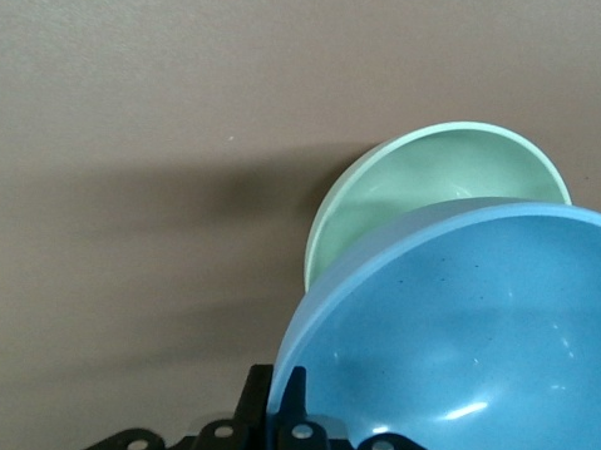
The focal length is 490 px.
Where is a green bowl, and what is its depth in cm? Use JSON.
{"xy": [434, 184], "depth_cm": 24.3}
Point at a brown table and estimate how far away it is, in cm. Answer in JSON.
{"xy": [102, 94], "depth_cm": 21.4}
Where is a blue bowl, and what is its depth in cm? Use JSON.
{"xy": [499, 351], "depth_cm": 17.9}
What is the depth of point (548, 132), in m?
0.279
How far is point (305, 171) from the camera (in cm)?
24.7
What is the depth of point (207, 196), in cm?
23.7
